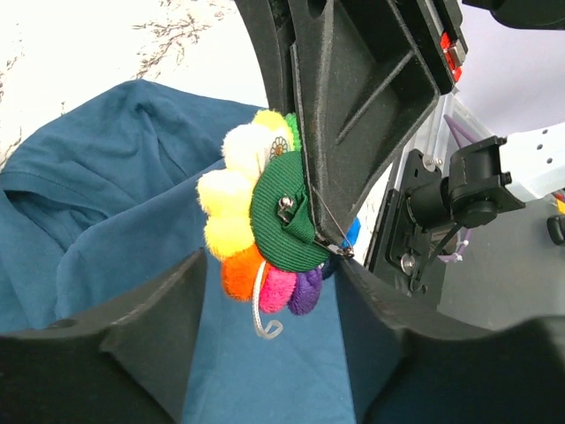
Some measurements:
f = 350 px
direction to move the garment near (106, 177) to reach the brooch, left or right: right
Camera depth of the garment near (106, 177) relative to the brooch: farther.
